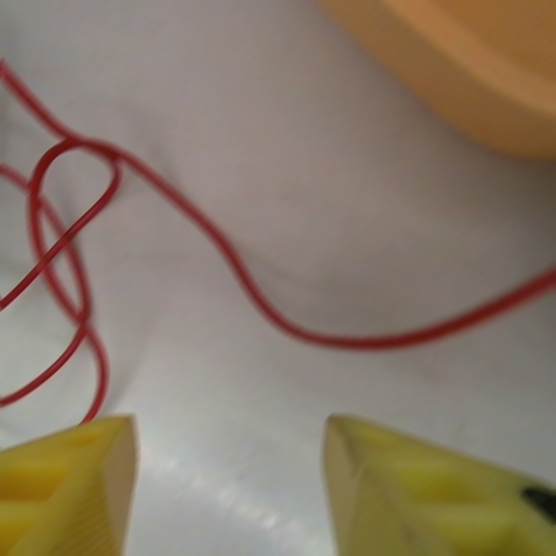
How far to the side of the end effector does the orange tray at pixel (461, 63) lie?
Right 0.043 m
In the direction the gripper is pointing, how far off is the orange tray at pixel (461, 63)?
0.027 m
